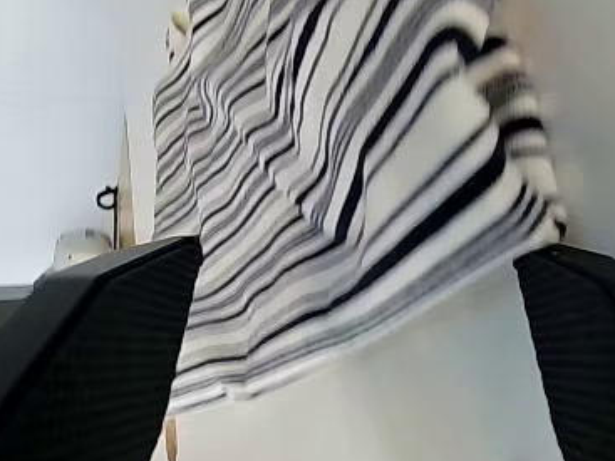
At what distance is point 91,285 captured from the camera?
71 millimetres

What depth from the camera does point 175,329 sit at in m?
0.092

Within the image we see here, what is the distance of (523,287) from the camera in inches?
3.33

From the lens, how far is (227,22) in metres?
0.237

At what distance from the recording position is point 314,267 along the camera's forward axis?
150mm

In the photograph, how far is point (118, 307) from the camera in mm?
74

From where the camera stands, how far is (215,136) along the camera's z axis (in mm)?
245

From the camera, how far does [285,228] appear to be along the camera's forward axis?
16.6cm

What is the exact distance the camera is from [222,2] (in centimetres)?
24.2
